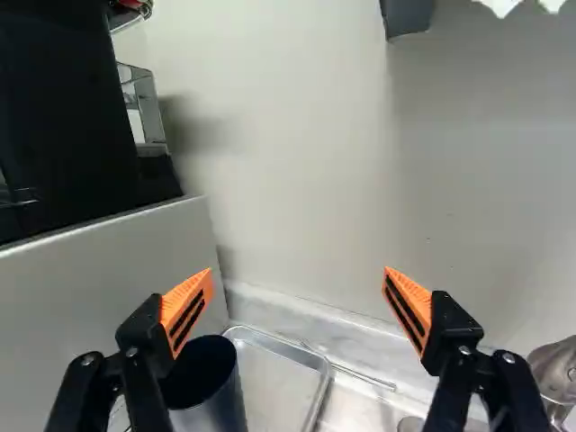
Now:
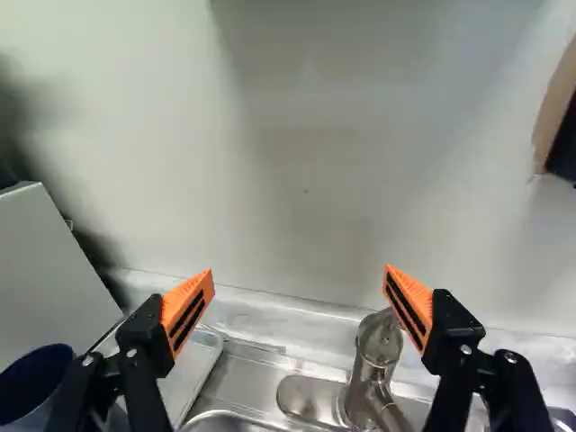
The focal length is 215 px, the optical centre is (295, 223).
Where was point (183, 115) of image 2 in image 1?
[336, 146]
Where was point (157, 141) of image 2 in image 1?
[304, 168]
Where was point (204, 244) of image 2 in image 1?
[321, 262]
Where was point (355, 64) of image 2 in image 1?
[525, 101]
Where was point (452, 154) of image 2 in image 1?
out of view
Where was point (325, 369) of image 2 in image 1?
hidden
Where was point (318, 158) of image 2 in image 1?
[470, 184]
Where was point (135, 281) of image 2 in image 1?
[246, 293]
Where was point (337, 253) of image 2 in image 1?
[476, 282]
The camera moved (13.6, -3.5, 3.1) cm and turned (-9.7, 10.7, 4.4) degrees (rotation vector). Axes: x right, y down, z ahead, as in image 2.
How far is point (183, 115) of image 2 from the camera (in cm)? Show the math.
Match in image 1: (336, 146)
Lens distortion: small
Corrected for the turn = (336, 146) rotated by (9.7, -10.7, -4.4) degrees = (289, 102)
Shift in x = 289 - 183 = 106 px
Pixels from centre = 289 - 295 = -6 px
Depth = (focal length * move right - pixels from centre * move ahead) / shift = (215 * 13.6 - (-6) * 3.1) / 106 = (2924 - (-18.6)) / 106 = 2942.6 / 106 = 27.8 cm
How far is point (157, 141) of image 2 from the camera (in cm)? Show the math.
Match in image 1: (304, 168)
Lens distortion: small
Corrected for the turn = (304, 168) rotated by (9.7, -10.7, -4.4) degrees = (257, 127)
Shift in x = 257 - 157 = 100 px
Pixels from centre = 257 - 295 = -38 px
Depth = (focal length * move right - pixels from centre * move ahead) / shift = (215 * 13.6 - (-38) * 3.1) / 100 = (2924 - (-117.8)) / 100 = 3041.8 / 100 = 30.4 cm
